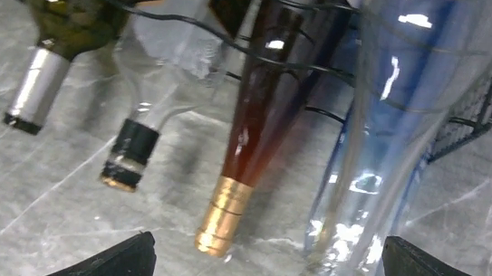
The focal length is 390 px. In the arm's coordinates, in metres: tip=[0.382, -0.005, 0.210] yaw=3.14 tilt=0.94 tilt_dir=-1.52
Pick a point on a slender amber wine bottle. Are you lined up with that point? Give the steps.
Slender amber wine bottle: pixel (297, 33)
Going straight down, the gripper lands at: (293, 231)
Gap right in the picture ~ 0.007 m
Gap up in the picture ~ 0.148 m
Picture right, in the arm's axes = (cos(yaw), sin(yaw)) = (cos(3.14), sin(3.14)) = (-1.000, 0.002)
Picture up, in the arm's axes = (-sin(yaw), cos(yaw)) = (-0.002, -1.000)
Move = gap right * picture right + gap up * picture up = 0.007 * (-1.000, 0.002) + 0.148 * (-0.002, -1.000) = (-0.007, -0.148) m
Target = tip + move = (0.382, -0.005) + (-0.007, -0.148) = (0.375, -0.153) m
Length of the move = sqrt((-0.007)**2 + (-0.148)**2) = 0.148 m
Lined up (within 0.02 m)? 0.148 >= 0.02, so no
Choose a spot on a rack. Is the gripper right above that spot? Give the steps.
Rack: pixel (478, 123)
Going straight down, the gripper lands at: (293, 231)
Gap right in the picture ~ 0.110 m
Gap up in the picture ~ 0.063 m
Picture right, in the arm's axes = (cos(yaw), sin(yaw)) = (cos(3.14), sin(3.14)) = (-1.000, 0.002)
Picture up, in the arm's axes = (-sin(yaw), cos(yaw)) = (-0.002, -1.000)
Move = gap right * picture right + gap up * picture up = 0.110 * (-1.000, 0.002) + 0.063 * (-0.002, -1.000) = (-0.110, -0.063) m
Target = tip + move = (0.382, -0.005) + (-0.110, -0.063) = (0.272, -0.068) m
Length of the move = sqrt((-0.110)**2 + (-0.063)**2) = 0.127 m
Lined up (within 0.02 m)? 0.127 >= 0.02, so no
